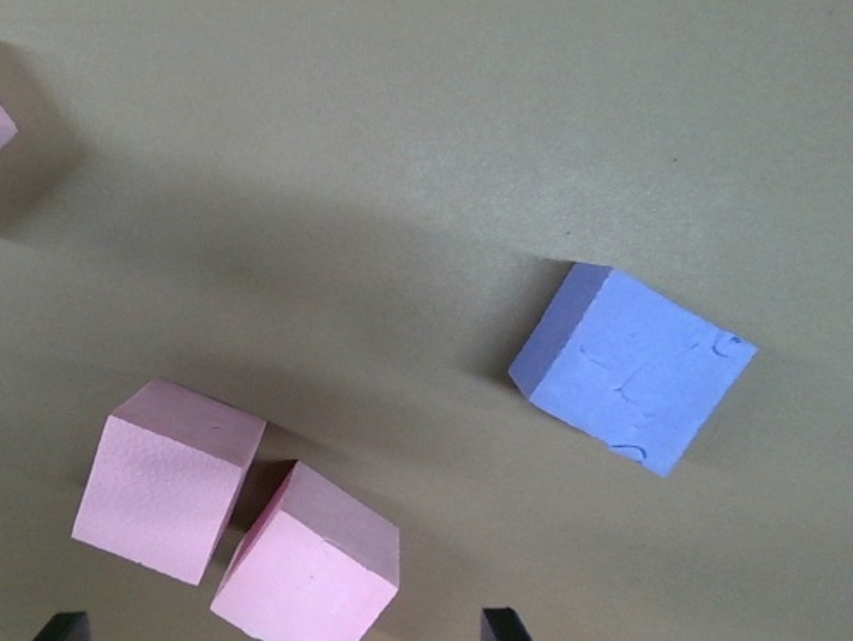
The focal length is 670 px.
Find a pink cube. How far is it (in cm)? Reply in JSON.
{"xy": [177, 448], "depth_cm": 27.0}
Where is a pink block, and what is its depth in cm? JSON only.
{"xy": [314, 573], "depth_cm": 27.9}
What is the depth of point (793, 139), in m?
0.276
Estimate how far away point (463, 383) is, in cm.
31.4
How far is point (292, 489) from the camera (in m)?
0.299
